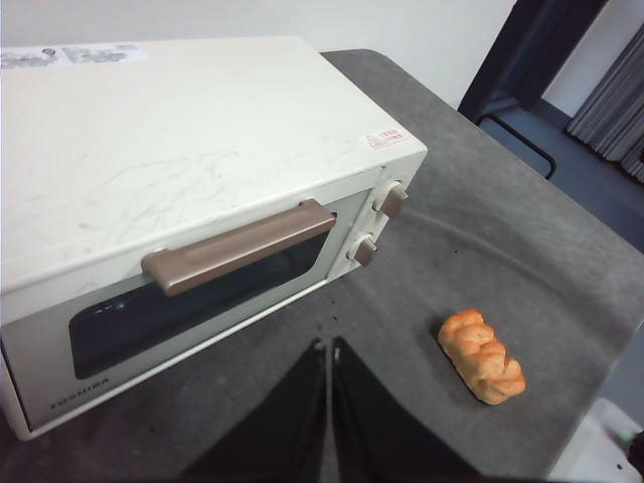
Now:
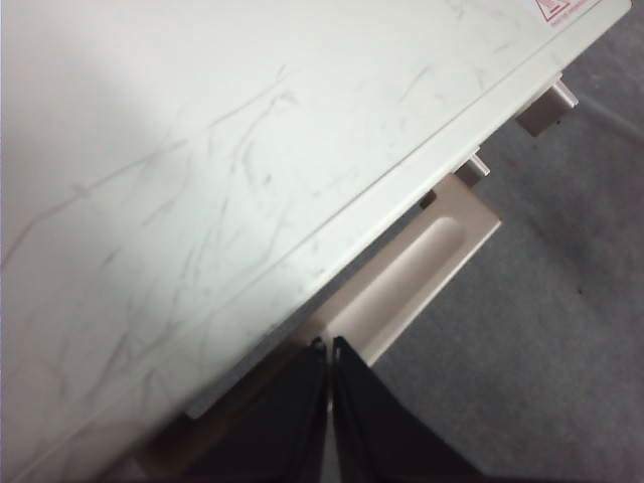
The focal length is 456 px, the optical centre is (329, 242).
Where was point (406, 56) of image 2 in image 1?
[293, 148]
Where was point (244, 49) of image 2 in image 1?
[219, 136]
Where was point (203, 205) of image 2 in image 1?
[190, 177]
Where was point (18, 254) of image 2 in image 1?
[118, 177]
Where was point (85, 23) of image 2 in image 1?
[156, 119]
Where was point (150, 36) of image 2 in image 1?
[181, 126]
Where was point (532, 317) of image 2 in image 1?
[427, 373]
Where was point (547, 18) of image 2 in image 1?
[372, 146]
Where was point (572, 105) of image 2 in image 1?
[404, 197]
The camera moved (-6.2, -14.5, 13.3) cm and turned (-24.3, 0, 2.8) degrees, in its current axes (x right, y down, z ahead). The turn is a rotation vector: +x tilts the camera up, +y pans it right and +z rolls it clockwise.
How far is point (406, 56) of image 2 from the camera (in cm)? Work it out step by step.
Same point in image 1: (293, 148)
Lens distortion: small
With the camera's turn undone = (293, 148) rotated by (24.3, 0, -2.8) degrees = (275, -86)
Shift in y = -86 - 56 = -142 px
Pixels from centre = -86 - 242 = -328 px
Depth = (focal length × move down - pixels from centre × move ahead) / shift = (456 × (-14.5) - (-328) × 13.3) / (-142) = (-6612 - (-4362.4)) / (-142) = -2249.6 / (-142) = 15.8 cm
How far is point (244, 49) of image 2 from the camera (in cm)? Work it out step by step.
Same point in image 1: (219, 136)
Lens distortion: small
With the camera's turn undone = (219, 136) rotated by (24.3, 0, -2.8) degrees = (183, -99)
Shift in y = -99 - 49 = -148 px
Pixels from centre = -99 - 242 = -341 px
Depth = (focal length × move down - pixels from centre × move ahead) / shift = (456 × (-14.5) - (-341) × 13.3) / (-148) = (-6612 - (-4535.3)) / (-148) = -2076.7 / (-148) = 14.0 cm
